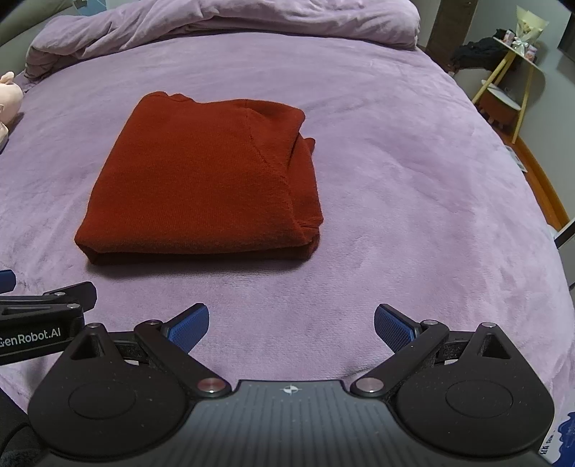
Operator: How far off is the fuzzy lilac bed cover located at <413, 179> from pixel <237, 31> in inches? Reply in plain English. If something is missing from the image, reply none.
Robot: The distance is about 30.8 inches.
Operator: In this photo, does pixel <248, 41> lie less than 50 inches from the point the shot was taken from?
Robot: yes
